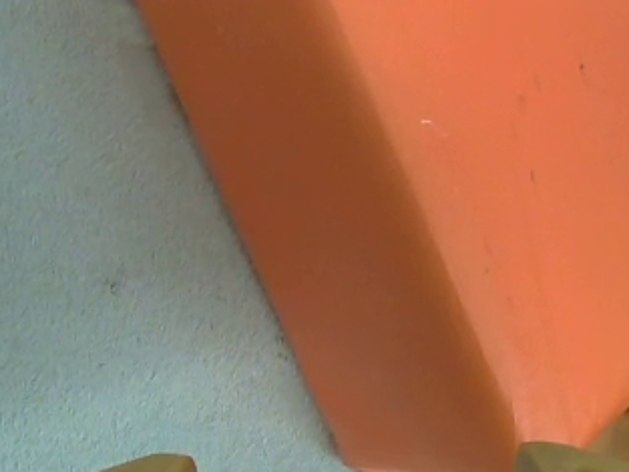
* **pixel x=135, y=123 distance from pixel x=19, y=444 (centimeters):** 7.1
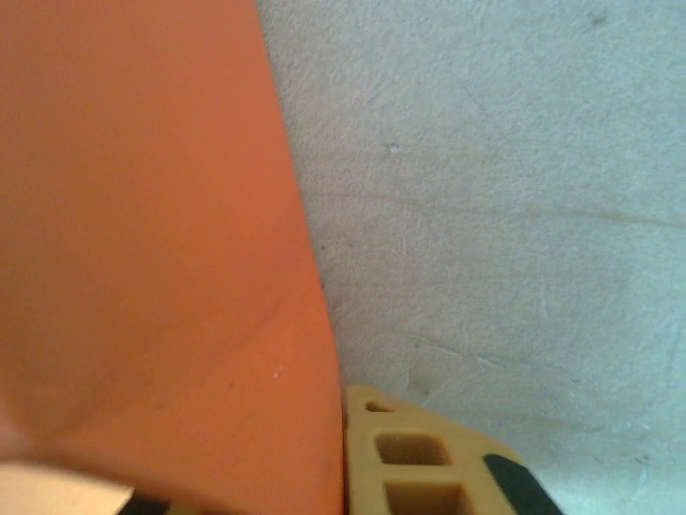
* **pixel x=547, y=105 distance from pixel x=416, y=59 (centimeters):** 2.6
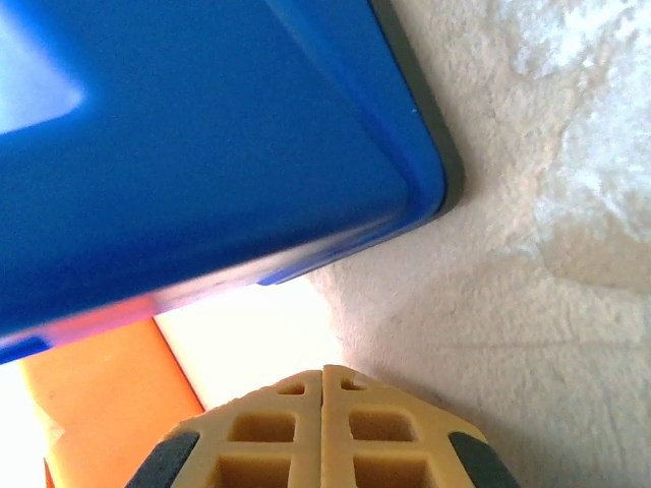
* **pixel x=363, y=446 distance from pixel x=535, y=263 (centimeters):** 3.7
